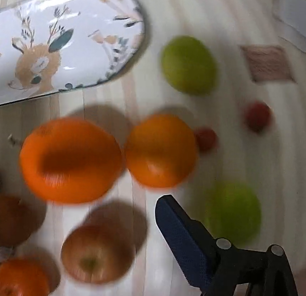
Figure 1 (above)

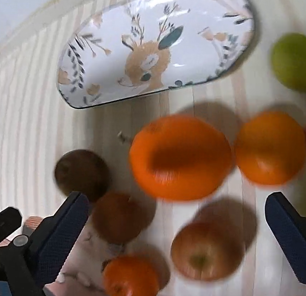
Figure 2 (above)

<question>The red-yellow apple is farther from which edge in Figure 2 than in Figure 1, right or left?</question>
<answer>Left</answer>
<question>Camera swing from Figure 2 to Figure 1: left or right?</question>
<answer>Right</answer>
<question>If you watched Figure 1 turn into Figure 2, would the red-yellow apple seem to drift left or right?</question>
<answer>Right</answer>
